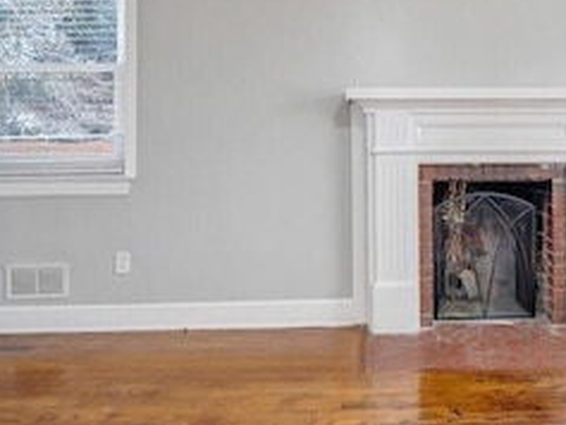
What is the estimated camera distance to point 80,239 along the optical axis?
4.14 meters

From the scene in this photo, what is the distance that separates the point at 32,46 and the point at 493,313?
10.6 ft

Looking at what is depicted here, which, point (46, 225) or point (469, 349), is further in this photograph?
point (46, 225)

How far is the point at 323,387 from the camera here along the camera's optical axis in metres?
3.09

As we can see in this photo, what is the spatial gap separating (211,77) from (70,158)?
0.96 metres

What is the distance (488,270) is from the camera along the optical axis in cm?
411

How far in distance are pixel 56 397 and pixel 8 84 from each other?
1950 mm

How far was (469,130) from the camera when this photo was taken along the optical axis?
3721 mm

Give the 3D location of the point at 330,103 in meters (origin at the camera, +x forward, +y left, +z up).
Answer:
(3.94, -0.30, 0.67)

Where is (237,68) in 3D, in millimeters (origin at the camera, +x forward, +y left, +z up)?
(3966, 253, 878)

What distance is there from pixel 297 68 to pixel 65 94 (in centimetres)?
139

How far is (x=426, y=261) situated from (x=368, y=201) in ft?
1.59

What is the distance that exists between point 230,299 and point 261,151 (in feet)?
2.97

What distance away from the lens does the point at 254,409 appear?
9.53 ft

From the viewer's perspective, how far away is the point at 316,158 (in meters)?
3.98

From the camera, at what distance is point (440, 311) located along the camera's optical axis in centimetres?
404

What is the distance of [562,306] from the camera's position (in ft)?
12.5

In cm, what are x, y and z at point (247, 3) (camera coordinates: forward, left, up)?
(392, 20, 126)

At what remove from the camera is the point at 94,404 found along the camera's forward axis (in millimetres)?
3057
